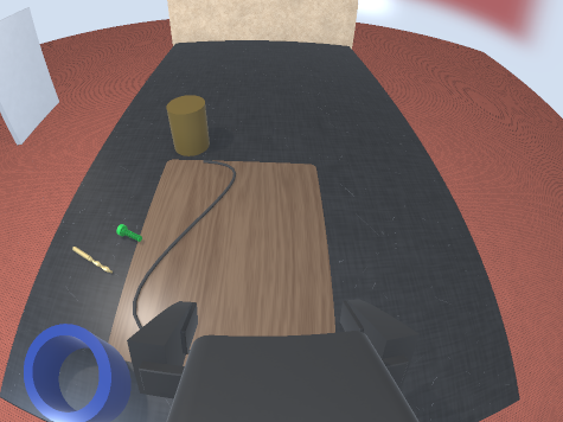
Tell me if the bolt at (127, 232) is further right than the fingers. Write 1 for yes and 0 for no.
0
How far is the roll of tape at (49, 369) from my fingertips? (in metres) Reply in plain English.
From the fingertips, the distance to the roll of tape at (49, 369) comes to 0.250 metres.
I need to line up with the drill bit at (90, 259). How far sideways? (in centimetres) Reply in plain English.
Measured left/right from the fingertips, the drill bit at (90, 259) sits 21.3 centimetres to the left.
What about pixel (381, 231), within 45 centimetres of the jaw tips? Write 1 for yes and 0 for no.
1
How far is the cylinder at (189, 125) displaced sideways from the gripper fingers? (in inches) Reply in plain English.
To be in line with the cylinder at (189, 125), the fingertips should slide 4.2 inches to the left.
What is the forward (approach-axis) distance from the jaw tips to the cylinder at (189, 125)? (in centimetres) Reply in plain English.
Counting only the direction the gripper points, the cylinder at (189, 125) is ahead of the jaw tips by 28.1 centimetres.
